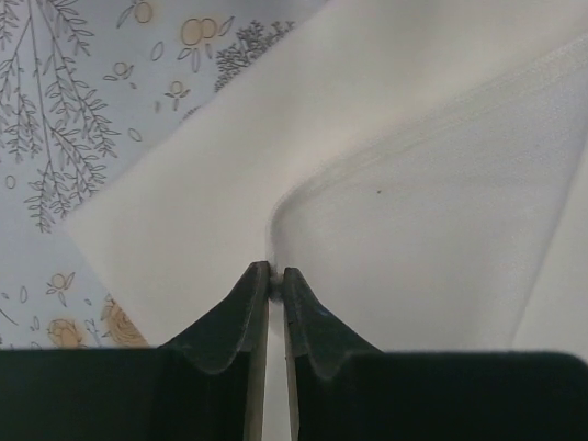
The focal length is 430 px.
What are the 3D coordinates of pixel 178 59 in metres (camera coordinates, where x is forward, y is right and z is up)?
(0.188, -0.051, 0.071)

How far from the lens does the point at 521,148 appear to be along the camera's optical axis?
0.169 m

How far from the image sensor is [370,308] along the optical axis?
187 mm

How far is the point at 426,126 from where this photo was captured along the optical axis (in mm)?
174

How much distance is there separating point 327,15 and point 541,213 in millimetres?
117

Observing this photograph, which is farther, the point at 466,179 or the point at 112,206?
the point at 112,206

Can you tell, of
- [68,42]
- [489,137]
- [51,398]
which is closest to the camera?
[51,398]

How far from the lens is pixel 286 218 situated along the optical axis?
189 millimetres

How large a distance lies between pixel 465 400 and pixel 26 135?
0.231 m

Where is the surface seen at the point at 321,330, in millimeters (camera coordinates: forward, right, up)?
(88, 6, -23)

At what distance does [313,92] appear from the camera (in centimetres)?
18.2

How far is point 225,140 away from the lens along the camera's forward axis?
19.1 cm

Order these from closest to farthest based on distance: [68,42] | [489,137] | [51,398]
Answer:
1. [51,398]
2. [489,137]
3. [68,42]

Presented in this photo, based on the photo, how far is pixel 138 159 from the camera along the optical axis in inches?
7.80

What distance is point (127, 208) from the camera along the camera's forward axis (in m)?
0.202

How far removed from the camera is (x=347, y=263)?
18.6 centimetres

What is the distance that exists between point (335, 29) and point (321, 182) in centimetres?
6.3

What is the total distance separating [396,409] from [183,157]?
0.178m

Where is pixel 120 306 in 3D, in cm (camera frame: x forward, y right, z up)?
(21.2, -8.7, -4.3)

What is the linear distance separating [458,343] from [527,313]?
0.099 feet

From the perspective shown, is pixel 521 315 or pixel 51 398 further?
pixel 521 315

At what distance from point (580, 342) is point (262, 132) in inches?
6.22

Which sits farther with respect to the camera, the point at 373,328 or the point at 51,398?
the point at 373,328
